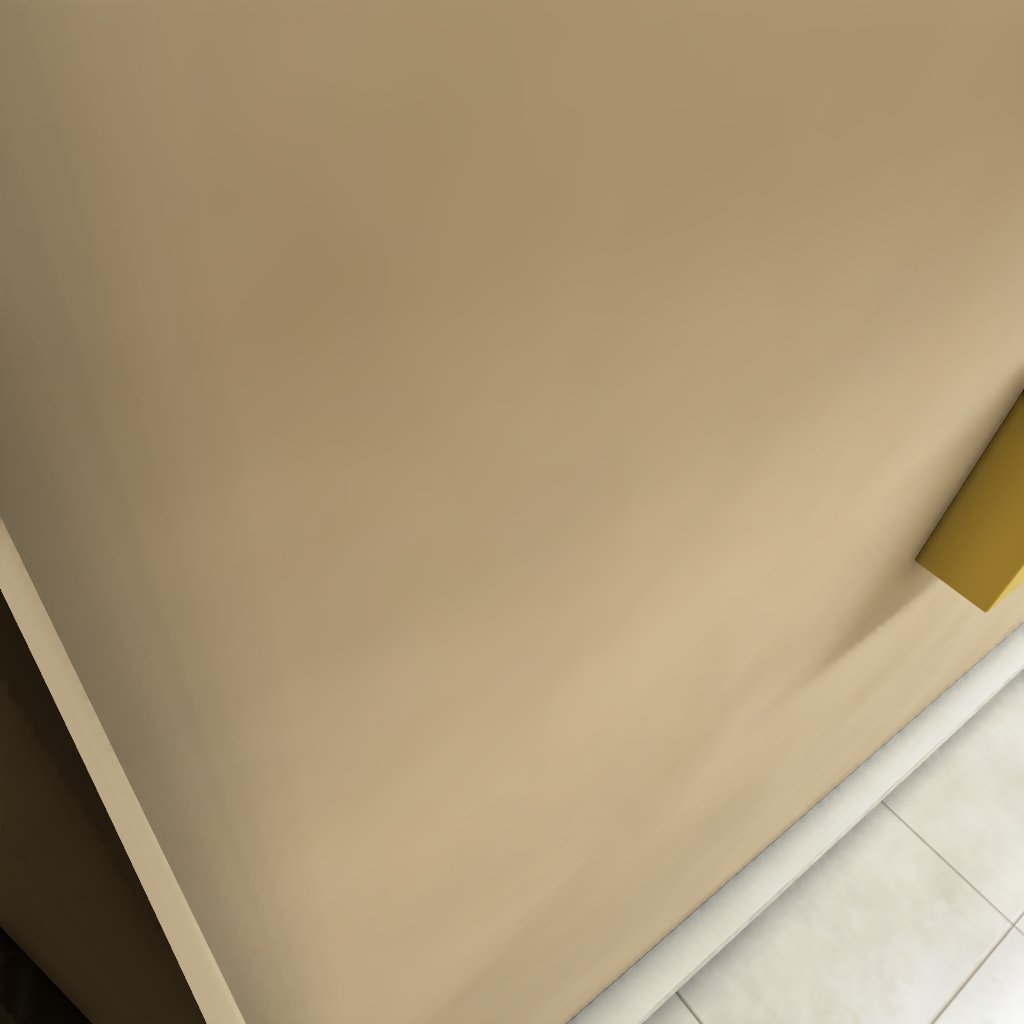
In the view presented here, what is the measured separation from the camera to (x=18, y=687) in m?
0.26

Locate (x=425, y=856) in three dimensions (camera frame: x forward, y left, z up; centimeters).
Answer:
(38.6, 4.0, -15.7)

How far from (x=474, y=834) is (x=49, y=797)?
19.2 cm

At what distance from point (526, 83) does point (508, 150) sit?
0.041 ft

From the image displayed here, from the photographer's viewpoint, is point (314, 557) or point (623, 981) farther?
point (623, 981)

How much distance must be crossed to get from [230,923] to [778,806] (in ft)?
2.96

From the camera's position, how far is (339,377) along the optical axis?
177 millimetres

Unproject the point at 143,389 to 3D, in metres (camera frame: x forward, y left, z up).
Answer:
(0.150, 0.066, 0.022)

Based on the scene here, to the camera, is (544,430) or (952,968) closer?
(544,430)

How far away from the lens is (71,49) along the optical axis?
4.43 inches

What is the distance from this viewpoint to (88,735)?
31 millimetres

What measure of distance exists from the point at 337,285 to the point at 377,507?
64 millimetres

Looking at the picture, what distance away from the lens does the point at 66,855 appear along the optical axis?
0.32 meters

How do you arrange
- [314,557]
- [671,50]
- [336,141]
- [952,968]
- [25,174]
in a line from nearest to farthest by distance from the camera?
1. [25,174]
2. [336,141]
3. [671,50]
4. [314,557]
5. [952,968]

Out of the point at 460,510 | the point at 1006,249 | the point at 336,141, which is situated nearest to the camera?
the point at 336,141

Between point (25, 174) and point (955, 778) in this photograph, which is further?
point (955, 778)

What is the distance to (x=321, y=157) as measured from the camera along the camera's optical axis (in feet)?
0.47

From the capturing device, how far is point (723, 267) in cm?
24.0

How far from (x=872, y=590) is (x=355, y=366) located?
21.45 inches

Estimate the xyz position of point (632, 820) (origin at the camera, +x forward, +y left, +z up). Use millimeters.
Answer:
(602, -86, -220)

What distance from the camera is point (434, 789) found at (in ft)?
1.13

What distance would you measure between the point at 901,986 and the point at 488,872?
1085 mm

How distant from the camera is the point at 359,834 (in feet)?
1.07
